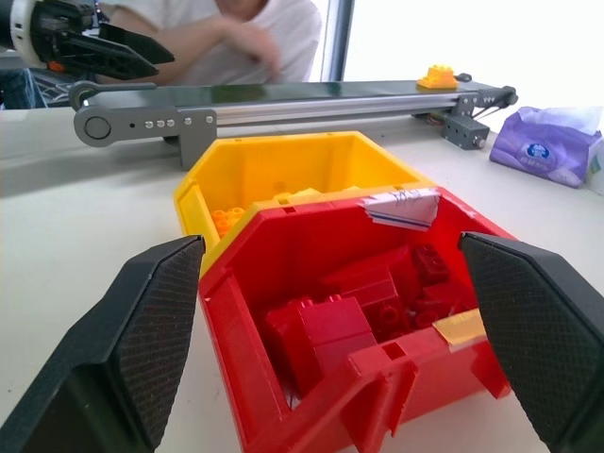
- What distance is the red bin near <311, 274> from the camera at (cm)? Roughly is fine.
- About 23 cm.
- Give me the range from the camera to pixel <478, 129>. (in cm) Roughly is fine.
- The depth is 57 cm.
- How much distance separates the camera from pixel <105, 141> (cm)? Roughly is fine.
- 37 cm from the camera.
- depth from camera for pixel <71, 179>
(in cm) Roughly is fine.
- 39 cm or so.
- Guess how far pixel <226, 240> is from the lens. (in cm) Roughly is fine.
- Approximately 22 cm.
- How far is pixel <427, 190> from where the picture was taken (cm)? Roughly is fine.
- Around 25 cm.
- camera to pixel <540, 275> distance pls
(in cm) Roughly is fine.
- That's 7 cm.
